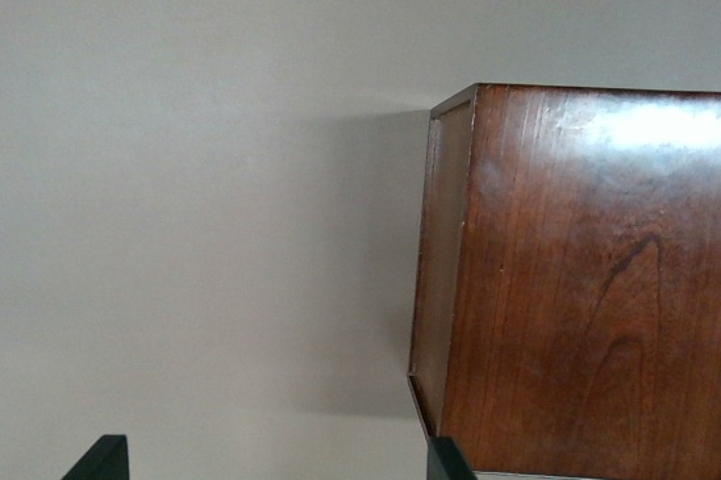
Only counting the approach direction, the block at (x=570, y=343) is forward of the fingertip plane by 27cm.
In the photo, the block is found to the right of the gripper.
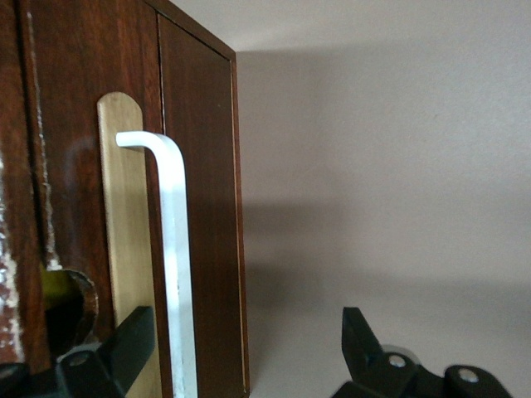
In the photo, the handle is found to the left of the gripper.
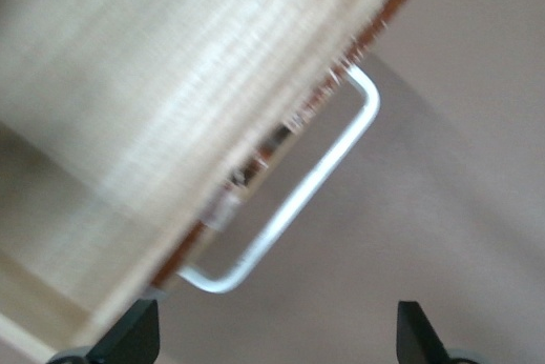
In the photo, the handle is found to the left of the gripper.
